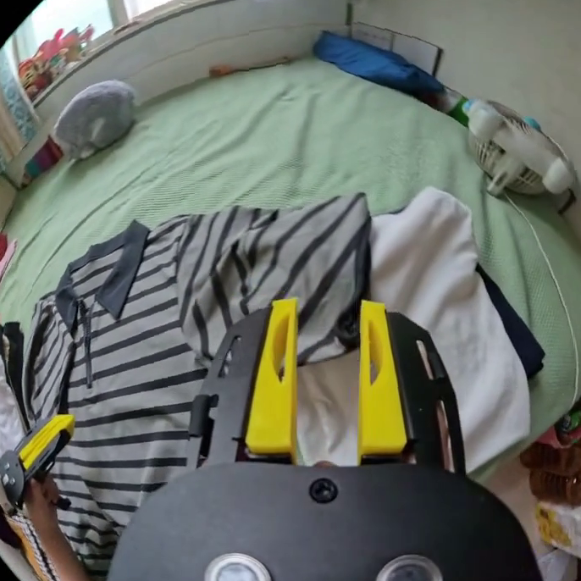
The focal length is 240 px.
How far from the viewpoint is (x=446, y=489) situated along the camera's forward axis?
3.3cm

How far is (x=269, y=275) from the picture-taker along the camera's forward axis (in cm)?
25.5

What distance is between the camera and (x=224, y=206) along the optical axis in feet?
1.252

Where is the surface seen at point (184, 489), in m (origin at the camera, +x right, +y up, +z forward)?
(-0.029, -0.047, 0.043)

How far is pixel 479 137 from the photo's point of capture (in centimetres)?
27.7

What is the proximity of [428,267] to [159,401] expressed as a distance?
0.339 metres

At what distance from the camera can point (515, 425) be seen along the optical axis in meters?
0.161

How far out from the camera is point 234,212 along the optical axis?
36.5 cm

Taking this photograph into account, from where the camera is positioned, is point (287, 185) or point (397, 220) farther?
point (287, 185)

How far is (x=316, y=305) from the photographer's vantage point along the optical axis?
22.2 cm

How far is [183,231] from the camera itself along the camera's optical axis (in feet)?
1.232

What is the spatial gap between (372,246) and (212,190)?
32.4cm

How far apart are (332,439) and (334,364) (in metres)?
0.082

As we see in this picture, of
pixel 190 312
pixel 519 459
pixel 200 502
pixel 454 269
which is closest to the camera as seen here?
pixel 200 502

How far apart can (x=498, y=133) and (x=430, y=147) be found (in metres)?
0.158

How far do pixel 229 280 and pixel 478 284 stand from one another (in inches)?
12.07

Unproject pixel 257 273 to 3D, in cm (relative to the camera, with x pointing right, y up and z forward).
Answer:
(-3.8, 1.9, 27.3)

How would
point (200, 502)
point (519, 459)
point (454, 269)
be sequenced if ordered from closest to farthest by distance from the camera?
point (200, 502)
point (454, 269)
point (519, 459)

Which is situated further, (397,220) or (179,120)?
(179,120)

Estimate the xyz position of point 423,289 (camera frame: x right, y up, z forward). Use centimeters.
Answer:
(13.7, 0.3, 22.0)

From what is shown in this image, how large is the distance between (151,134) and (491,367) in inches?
41.32

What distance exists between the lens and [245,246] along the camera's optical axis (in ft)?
0.911

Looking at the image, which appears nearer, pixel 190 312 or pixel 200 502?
pixel 200 502
